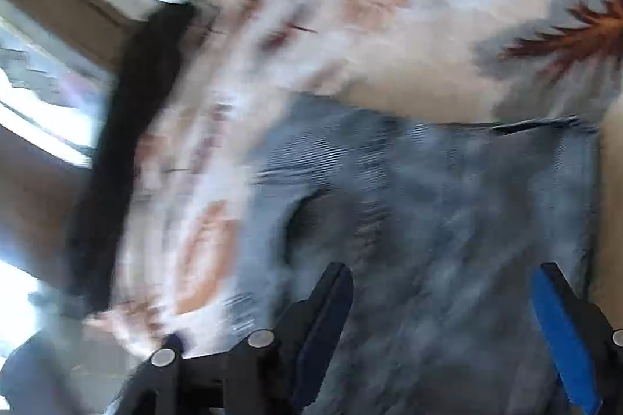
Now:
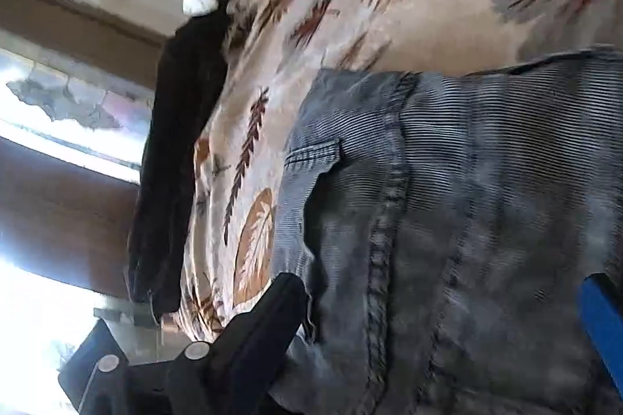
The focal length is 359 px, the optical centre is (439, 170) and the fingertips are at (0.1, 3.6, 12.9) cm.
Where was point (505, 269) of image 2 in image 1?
[470, 307]
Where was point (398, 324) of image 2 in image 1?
[364, 350]
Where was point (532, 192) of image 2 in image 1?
[500, 240]
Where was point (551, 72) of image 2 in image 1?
[527, 135]
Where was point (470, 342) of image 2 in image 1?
[434, 368]
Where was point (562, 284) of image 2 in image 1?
[522, 322]
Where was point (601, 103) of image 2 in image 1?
[570, 167]
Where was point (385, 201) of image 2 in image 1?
[359, 234]
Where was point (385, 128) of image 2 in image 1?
[366, 166]
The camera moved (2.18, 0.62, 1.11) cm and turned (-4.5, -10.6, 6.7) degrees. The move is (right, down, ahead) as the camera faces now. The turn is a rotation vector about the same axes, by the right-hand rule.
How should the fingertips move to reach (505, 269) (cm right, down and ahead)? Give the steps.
Match in image 1: (470, 307)
Lens distortion: small
With the camera's turn undone = (470, 307) rotated by (4.5, 10.6, -6.7) degrees = (552, 272)
Disparity in x = 552 - 505 = 47 px
Pixels from centre = 552 - 439 = 113 px
Depth = (focal length * move right - pixels from centre * move ahead) / disparity = (359 * 2.18 - 113 * 1.11) / 47 = (782.62 - 125.43) / 47 = 657.19 / 47 = 14.0 cm
Right of the camera: about 2.7 cm
Down from the camera: about 4.0 cm
Offset = (right, down, depth) - fingertips = (2.7, 4.0, 14.0) - (0.1, 3.6, 12.9) = (2.6, 0.4, 1.1) cm
If I closed now, would that point be between the fingertips? maybe
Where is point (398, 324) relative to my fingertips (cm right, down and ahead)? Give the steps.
Match in image 1: (364, 350)
Lens distortion: noticeable, but triangulation still works here
With the camera's turn undone = (364, 350) rotated by (4.5, 10.6, -6.7) degrees = (451, 317)
Disparity in x = 451 - 398 = 53 px
Pixels from centre = 451 - 439 = 12 px
Depth = (focal length * move right - pixels from centre * move ahead) / disparity = (359 * 2.18 - 12 * 1.11) / 53 = (782.62 - 13.32) / 53 = 769.3 / 53 = 14.5 cm
Right of the camera: about -1.8 cm
Down from the camera: about 6.7 cm
Offset = (right, down, depth) - fingertips = (-1.8, 6.7, 14.5) - (0.1, 3.6, 12.9) = (-1.9, 3.1, 1.6) cm
If I closed now, would that point be between the fingertips? no
